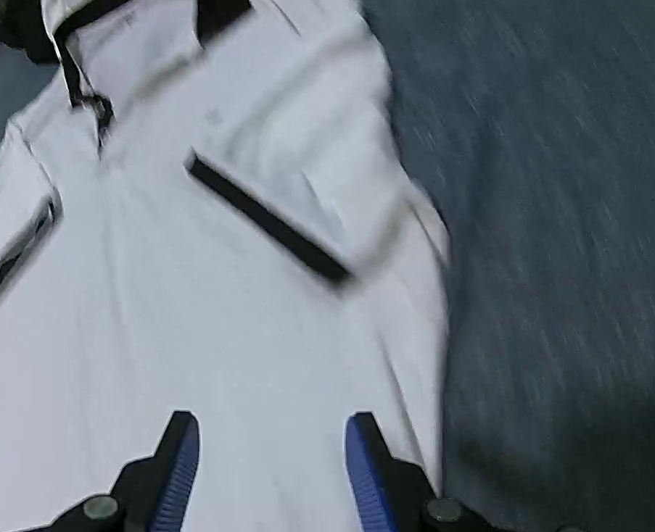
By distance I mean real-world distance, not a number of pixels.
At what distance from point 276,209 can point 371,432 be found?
0.550ft

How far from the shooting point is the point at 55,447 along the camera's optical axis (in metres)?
0.23

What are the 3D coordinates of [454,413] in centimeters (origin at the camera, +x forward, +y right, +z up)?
(18.6, 5.8, -6.4)

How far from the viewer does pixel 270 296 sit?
0.768 feet

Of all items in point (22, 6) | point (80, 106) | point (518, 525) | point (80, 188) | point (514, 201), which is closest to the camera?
point (518, 525)

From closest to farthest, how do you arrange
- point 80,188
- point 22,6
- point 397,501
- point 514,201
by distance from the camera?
1. point 397,501
2. point 514,201
3. point 80,188
4. point 22,6

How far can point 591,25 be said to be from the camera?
0.836 ft

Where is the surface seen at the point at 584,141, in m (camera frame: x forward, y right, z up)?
(0.224, 0.152, 0.075)

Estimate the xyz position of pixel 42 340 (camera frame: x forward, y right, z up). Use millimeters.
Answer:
(275, -207, -51)

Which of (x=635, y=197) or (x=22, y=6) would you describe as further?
(x=22, y=6)

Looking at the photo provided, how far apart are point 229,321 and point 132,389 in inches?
2.89

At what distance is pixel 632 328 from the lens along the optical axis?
176 mm

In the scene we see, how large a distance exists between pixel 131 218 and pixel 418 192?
0.20 metres

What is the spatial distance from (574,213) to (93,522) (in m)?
0.24

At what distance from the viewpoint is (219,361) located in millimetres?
227

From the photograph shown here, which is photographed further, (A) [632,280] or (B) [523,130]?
(B) [523,130]

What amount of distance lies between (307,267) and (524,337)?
0.381 feet

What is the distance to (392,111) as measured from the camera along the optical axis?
10.64 inches

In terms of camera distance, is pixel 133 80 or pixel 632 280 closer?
pixel 632 280

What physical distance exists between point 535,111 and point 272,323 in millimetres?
201

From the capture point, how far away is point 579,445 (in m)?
0.16

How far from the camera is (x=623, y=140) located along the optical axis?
0.22 meters

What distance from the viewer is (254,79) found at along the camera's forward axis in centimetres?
30.7
